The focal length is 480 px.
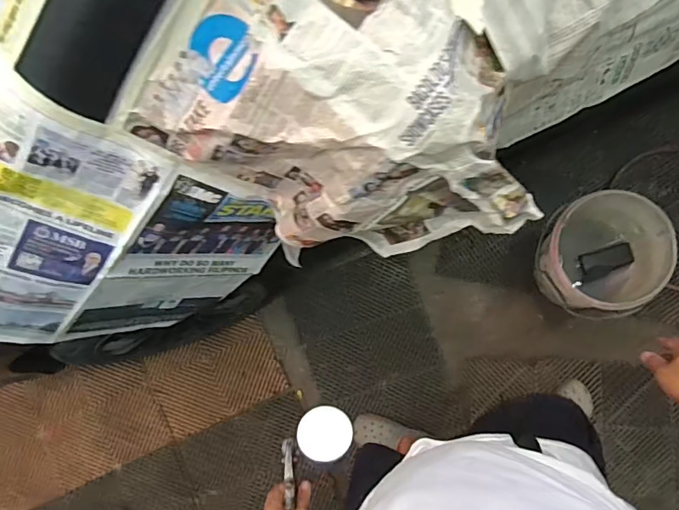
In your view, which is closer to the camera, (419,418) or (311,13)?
(311,13)

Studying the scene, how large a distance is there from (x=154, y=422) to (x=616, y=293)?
1472mm

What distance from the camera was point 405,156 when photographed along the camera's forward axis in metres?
0.57

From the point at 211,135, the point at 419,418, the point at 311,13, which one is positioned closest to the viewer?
the point at 311,13

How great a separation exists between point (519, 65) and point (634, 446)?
1.24 metres

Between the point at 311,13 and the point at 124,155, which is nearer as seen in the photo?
the point at 311,13

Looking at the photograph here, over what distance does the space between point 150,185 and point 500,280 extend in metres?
1.09

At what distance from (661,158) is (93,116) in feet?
5.14

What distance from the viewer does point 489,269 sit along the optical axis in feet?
4.83

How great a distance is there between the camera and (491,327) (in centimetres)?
145.9

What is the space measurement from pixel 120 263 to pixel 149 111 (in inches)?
11.46

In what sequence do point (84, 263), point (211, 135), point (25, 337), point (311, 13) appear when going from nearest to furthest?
point (311, 13) → point (211, 135) → point (84, 263) → point (25, 337)

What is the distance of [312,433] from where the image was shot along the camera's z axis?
2.203 ft

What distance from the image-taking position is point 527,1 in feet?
2.04

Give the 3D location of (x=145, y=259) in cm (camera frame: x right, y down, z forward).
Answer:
(-32.5, 1.3, 85.1)

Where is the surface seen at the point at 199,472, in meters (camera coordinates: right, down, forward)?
(-0.433, 0.684, 1.490)

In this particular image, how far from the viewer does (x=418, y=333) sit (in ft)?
4.98

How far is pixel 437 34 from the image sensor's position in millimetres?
523

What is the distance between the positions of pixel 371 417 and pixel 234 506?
1.697 ft

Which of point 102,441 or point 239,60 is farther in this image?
point 102,441

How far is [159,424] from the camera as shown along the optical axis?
4.956ft

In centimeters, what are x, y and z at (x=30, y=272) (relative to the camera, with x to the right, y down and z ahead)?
(-47.8, 3.2, 79.7)

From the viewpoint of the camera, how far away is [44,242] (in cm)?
76.4
